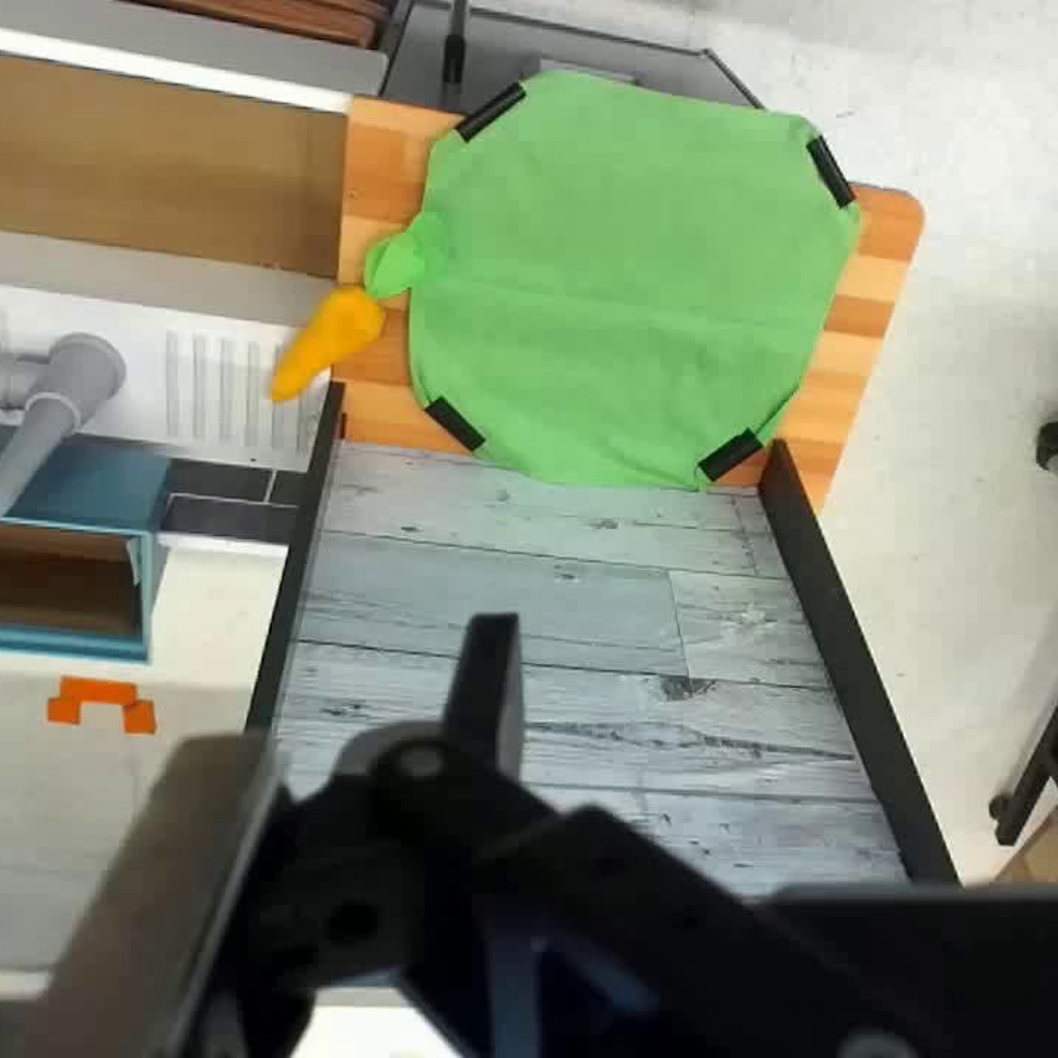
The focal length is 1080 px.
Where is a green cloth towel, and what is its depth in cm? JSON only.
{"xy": [637, 279], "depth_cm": 76.0}
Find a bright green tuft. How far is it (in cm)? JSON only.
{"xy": [400, 262], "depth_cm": 73.8}
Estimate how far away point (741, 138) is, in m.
0.720
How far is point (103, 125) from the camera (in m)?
0.766
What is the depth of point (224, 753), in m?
0.112
